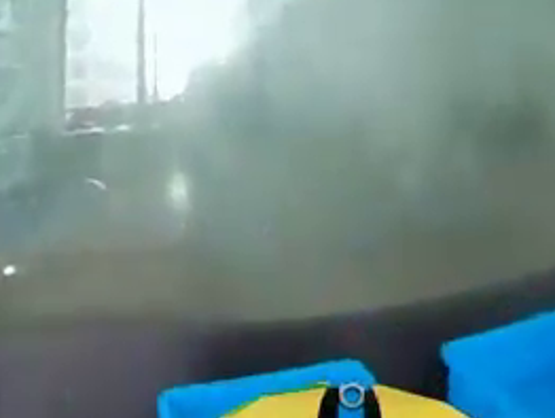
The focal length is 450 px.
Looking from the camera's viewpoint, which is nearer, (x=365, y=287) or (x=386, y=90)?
(x=386, y=90)

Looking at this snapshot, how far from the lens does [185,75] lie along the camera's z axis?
373 millimetres

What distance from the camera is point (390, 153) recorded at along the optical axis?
0.416 meters

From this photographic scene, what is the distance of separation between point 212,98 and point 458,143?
24.3cm

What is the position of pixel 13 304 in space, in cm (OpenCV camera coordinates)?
(-27.6, 9.6, 40.0)

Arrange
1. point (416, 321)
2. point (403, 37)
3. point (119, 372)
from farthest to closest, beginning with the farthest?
point (416, 321), point (403, 37), point (119, 372)

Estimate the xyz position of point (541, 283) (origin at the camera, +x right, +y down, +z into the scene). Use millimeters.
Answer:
(317, 93, 476)

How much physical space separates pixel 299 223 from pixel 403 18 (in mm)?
218

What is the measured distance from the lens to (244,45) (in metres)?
0.373

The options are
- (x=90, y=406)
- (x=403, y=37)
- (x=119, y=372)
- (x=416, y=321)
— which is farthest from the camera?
(x=416, y=321)

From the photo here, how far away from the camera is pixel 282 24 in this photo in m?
0.372

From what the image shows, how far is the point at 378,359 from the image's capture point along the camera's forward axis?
0.368m

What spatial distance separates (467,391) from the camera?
236 millimetres

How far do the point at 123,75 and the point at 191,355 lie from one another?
0.251m

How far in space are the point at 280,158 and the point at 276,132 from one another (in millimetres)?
23

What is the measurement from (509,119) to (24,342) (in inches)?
21.82

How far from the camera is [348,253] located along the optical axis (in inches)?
17.19

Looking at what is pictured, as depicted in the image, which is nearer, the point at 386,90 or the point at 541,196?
the point at 386,90

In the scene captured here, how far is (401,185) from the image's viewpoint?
42.6 centimetres

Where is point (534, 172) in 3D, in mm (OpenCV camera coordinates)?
(286, -41, 445)

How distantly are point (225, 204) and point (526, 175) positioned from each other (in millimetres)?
325

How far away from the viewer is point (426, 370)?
34.4 centimetres

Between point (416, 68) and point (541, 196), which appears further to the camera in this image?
point (541, 196)
